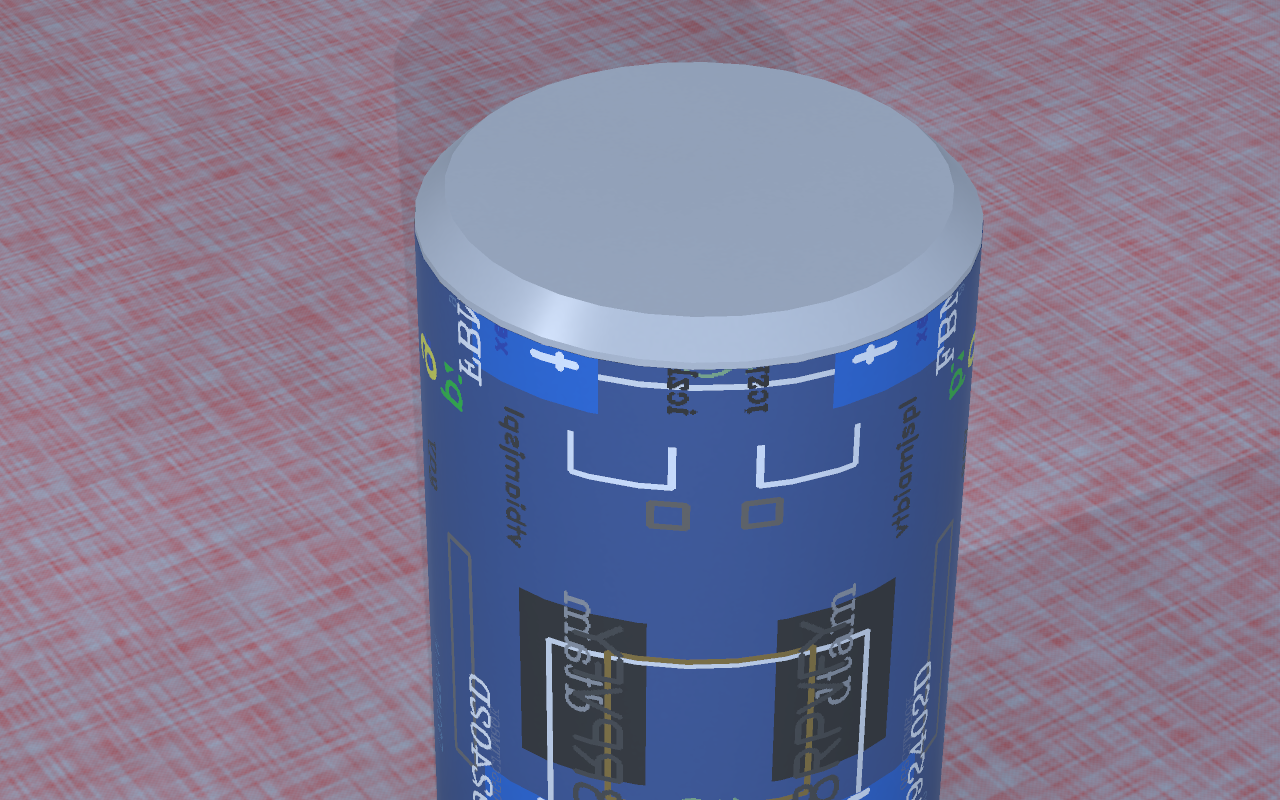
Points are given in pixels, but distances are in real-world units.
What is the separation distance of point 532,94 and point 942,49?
0.263 meters

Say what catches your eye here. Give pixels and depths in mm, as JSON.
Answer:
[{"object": "can", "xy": [694, 439], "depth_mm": 386}]

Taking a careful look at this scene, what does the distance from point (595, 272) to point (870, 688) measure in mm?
71

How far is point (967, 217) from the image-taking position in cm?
40.5

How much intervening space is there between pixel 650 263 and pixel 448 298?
2.6cm

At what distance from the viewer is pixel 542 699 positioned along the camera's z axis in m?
0.416

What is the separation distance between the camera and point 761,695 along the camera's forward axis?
41.0cm

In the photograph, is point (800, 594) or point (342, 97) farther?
point (342, 97)

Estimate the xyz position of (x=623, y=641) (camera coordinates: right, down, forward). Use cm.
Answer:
(-0.2, 3.1, 40.5)

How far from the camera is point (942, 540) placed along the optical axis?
0.419 metres

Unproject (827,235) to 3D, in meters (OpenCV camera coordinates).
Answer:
(0.024, -0.021, 0.397)

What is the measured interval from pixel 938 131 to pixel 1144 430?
11.2 centimetres

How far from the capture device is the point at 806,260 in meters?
0.392

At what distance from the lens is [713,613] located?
0.401 metres

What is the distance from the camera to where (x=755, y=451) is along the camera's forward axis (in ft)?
1.272

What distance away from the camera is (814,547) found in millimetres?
399

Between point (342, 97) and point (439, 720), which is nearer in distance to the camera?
point (439, 720)
